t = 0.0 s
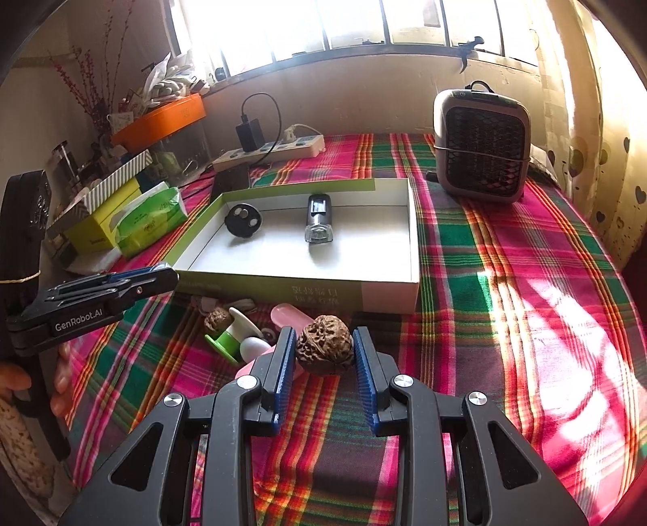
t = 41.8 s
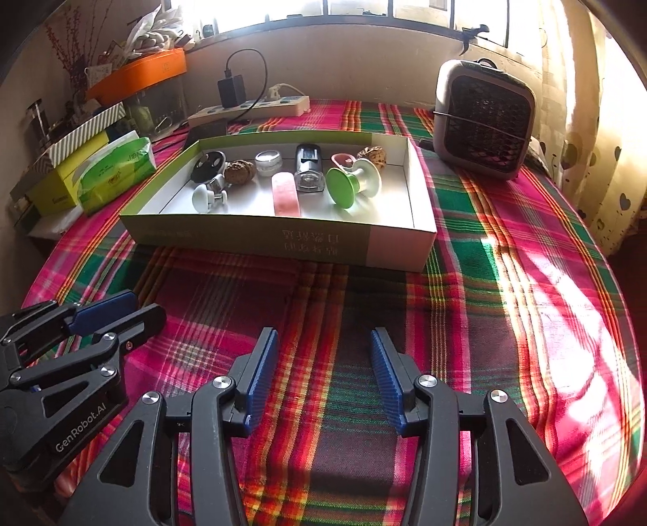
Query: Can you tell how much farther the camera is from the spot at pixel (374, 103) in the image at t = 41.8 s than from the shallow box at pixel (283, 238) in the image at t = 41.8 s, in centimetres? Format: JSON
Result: {"result_cm": 29}
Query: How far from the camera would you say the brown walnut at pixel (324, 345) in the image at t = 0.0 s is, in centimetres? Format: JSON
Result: {"result_cm": 11}
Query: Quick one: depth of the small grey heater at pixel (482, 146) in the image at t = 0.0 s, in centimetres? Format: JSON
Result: {"result_cm": 20}
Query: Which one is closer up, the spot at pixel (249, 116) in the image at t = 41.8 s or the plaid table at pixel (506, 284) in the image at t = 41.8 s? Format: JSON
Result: {"result": "plaid table at pixel (506, 284) in the image at t = 41.8 s"}
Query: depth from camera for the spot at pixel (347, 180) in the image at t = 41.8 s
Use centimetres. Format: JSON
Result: {"result_cm": 17}
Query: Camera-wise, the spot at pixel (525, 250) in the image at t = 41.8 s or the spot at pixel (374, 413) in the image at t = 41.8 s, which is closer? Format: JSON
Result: {"result": "spot at pixel (374, 413) in the image at t = 41.8 s"}
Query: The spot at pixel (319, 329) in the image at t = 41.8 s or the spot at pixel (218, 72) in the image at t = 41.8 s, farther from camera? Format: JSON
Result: {"result": "spot at pixel (218, 72) in the image at t = 41.8 s"}
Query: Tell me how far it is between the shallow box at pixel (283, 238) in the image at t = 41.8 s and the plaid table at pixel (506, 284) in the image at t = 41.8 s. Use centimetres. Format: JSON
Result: {"result_cm": 16}
